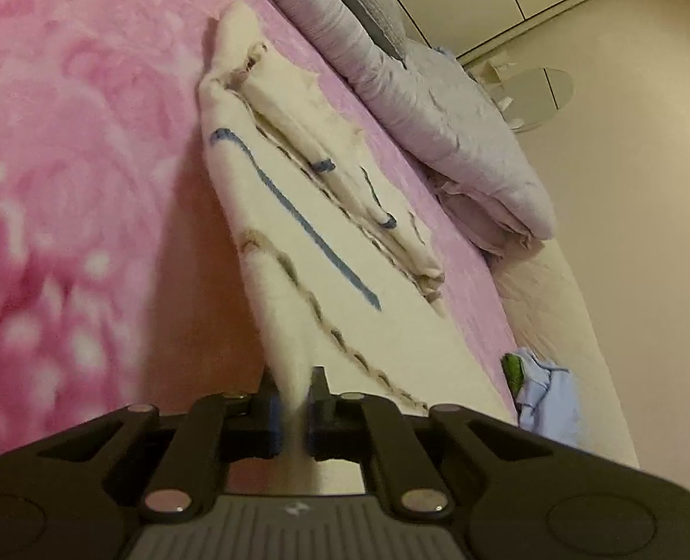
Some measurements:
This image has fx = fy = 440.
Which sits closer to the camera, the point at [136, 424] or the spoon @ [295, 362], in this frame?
Spoon not found
So how far away from us is the point at [419, 173] in this picture? (in centimetres)
Around 109.8 cm
please estimate depth for the point at [557, 132]
(in centimetres)
Around 177.3 cm
At which pixel can you see a pink flowered blanket, and how far away, in centimetres?
[13, 143], 14.8 cm
Camera-to-lilac quilt @ [452, 132] range? (in centimetres)
Around 102.9 cm
